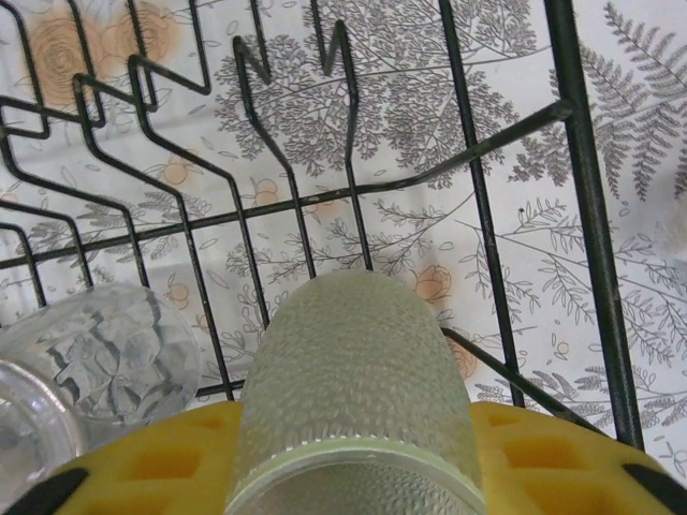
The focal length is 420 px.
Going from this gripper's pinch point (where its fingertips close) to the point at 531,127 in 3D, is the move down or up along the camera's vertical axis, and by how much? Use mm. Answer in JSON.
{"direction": "up", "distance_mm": 66}

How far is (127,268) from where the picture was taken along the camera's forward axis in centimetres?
21.5

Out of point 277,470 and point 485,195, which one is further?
point 485,195

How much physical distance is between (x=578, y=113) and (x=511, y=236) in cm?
12.5

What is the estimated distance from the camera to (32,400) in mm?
117

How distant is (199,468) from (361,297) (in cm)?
5.4

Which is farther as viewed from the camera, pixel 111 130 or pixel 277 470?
pixel 111 130

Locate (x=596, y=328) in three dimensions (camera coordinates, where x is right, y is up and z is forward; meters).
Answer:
(0.125, -0.036, 0.208)

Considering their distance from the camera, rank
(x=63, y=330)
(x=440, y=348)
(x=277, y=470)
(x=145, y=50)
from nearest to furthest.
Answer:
(x=277, y=470), (x=440, y=348), (x=63, y=330), (x=145, y=50)

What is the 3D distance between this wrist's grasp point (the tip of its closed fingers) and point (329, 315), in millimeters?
23

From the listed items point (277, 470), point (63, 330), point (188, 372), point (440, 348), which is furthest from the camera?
point (188, 372)

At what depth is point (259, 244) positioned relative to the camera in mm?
211

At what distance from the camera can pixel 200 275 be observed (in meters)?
0.21

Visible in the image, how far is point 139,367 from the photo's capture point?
0.15 m

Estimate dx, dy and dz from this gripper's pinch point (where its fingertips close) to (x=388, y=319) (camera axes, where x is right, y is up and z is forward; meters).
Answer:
(0.008, 0.021, 0.004)

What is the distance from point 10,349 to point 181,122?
0.415 ft

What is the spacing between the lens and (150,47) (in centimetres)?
20.3

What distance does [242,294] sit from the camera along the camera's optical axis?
0.703ft

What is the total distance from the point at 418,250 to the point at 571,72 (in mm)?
128

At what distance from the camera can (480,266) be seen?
208 mm

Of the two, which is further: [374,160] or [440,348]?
[374,160]

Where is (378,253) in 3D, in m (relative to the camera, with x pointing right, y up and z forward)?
(0.016, 0.002, 0.209)

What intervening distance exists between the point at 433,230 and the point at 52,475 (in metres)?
0.17

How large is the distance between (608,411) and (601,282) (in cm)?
16.4

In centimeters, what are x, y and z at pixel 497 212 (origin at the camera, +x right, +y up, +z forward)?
(7.4, 2.2, 20.5)

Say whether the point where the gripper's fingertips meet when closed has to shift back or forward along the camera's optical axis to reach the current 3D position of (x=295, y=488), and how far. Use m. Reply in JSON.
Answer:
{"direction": "back", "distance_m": 0.022}

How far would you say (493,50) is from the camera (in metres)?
0.20
